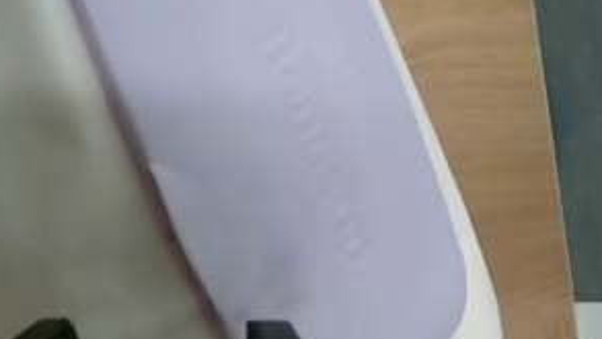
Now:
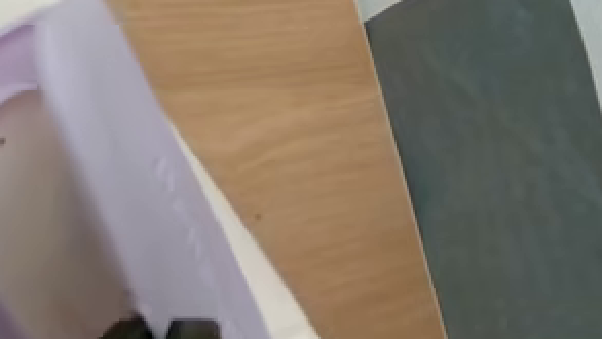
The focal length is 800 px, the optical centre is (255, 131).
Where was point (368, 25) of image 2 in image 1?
out of view
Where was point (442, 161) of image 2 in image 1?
[591, 91]
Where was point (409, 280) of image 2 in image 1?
[540, 205]
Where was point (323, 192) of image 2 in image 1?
[469, 103]
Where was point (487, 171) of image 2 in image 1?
out of view
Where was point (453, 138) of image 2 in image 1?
out of view
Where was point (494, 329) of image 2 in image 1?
out of view
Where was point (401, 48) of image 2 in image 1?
out of view
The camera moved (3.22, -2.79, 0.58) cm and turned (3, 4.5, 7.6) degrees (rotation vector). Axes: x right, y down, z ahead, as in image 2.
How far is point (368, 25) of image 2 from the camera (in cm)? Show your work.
Same point in image 1: out of view, so can't triangulate
Depth by eye ≈ 35.5 cm
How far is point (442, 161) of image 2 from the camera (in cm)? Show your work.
Same point in image 1: (591, 91)
Lens distortion: small
Without the rotation = (591, 91) rotated by (-3, -4.5, -7.6) degrees = (514, 95)
Parallax in x = 514 - 442 = 72 px
Pixels from centre = 514 - 255 = 259 px
Depth = (focal length × move right - pixels from centre × move ahead) / parallax = (800 × 3.22 - 259 × 0.58) / 72 = (2576 - 150.22) / 72 = 2425.78 / 72 = 33.7 cm
